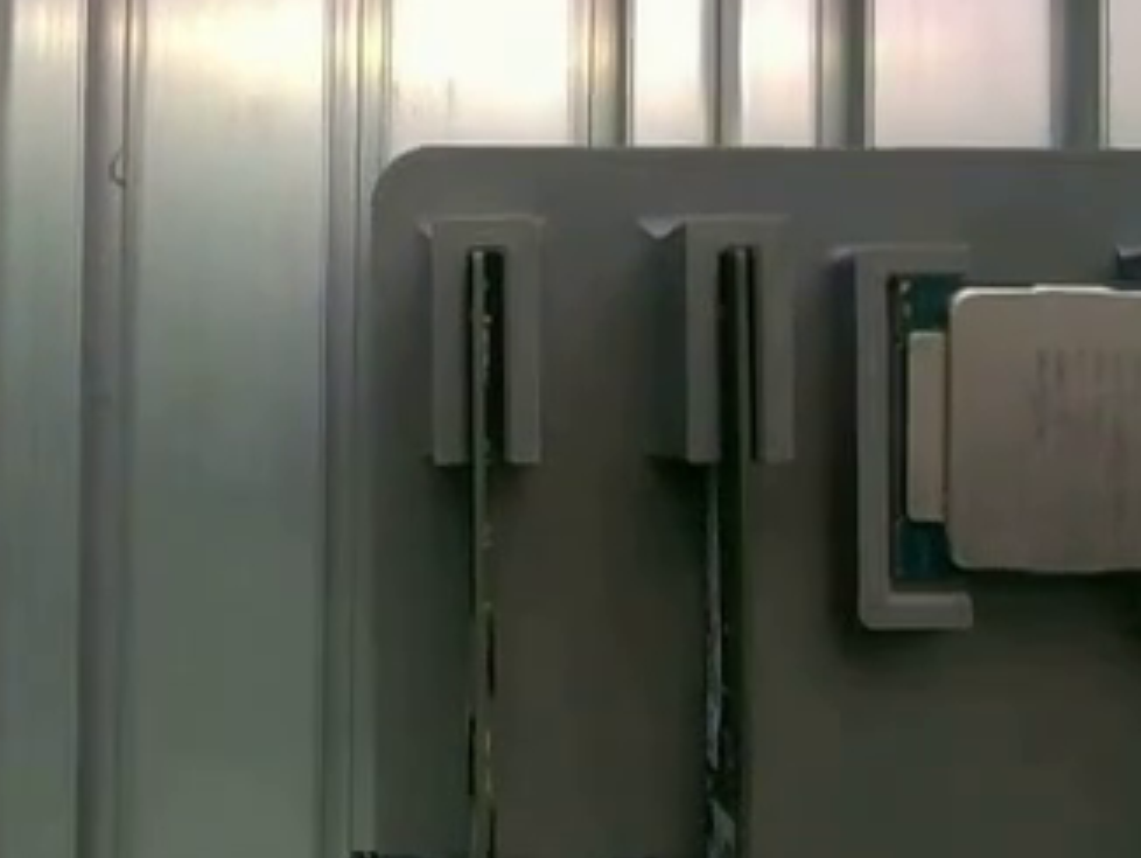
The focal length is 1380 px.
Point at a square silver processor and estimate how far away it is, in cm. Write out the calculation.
Pixel: (1065, 376)
Edge pixels: (1070, 288), (1070, 572)
Span in pixels = 572 - 288 = 284 px
Actual span ≈ 4.3 cm
Depth = focal length · actual span / span in pixels = 1380 · 4.3 / 284 = 20.9 cm
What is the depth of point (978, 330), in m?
0.21
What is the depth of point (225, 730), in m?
0.22
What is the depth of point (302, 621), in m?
0.22
